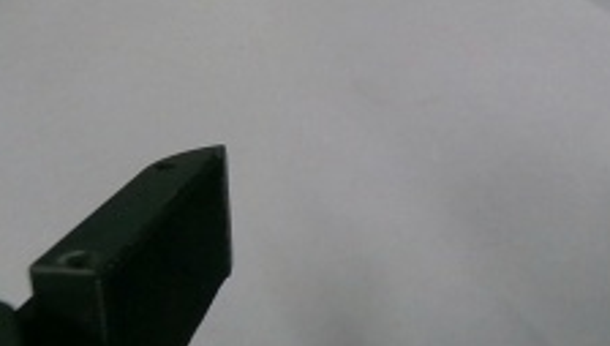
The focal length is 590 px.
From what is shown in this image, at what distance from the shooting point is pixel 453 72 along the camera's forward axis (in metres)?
0.18

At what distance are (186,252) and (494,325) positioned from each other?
78 mm

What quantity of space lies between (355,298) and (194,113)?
3.32 inches

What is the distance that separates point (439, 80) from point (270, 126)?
0.05m

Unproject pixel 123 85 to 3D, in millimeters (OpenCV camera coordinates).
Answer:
(-60, -30, 208)

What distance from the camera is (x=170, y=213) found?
80 mm

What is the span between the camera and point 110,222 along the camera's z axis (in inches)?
3.02

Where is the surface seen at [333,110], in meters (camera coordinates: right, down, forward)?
(0.009, -0.019, 0.182)

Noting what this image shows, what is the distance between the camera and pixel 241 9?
0.728 ft

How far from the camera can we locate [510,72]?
17.6 centimetres

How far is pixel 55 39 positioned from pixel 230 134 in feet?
0.30

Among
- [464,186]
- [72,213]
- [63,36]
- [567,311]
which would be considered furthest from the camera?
[63,36]

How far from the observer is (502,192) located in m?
0.15

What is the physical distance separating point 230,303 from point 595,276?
87 mm

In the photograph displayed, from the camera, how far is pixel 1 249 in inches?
6.91

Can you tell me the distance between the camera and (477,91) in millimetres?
174

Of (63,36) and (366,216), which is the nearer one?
(366,216)

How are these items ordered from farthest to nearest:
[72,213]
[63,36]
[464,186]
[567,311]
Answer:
[63,36]
[72,213]
[464,186]
[567,311]

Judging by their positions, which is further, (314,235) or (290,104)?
(290,104)

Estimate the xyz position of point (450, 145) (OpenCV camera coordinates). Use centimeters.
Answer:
(4.1, -0.8, 16.4)

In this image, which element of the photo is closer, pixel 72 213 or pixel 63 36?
pixel 72 213

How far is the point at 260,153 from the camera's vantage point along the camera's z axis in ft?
0.58

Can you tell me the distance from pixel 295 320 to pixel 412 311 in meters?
0.03
